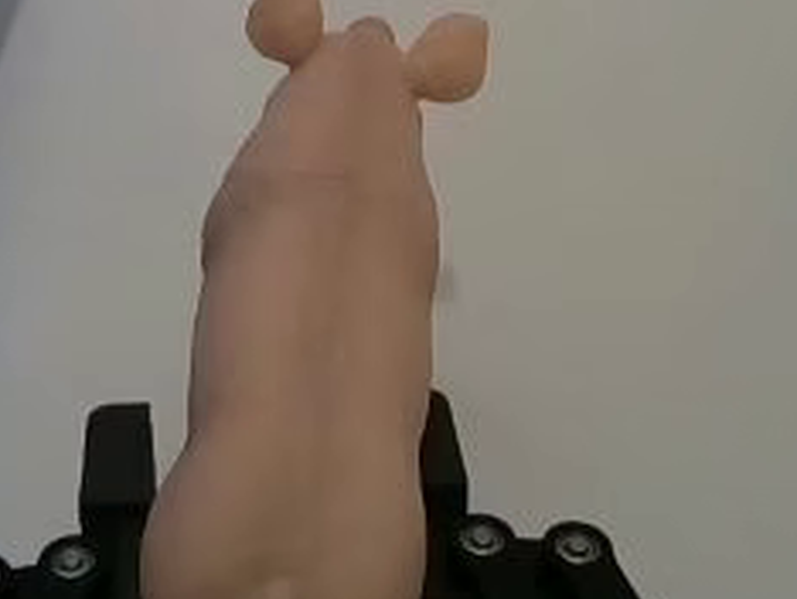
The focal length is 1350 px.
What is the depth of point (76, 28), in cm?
24.5
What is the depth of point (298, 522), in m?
0.14
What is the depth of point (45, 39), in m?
0.24
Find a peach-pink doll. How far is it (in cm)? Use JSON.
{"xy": [304, 342], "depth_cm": 14.9}
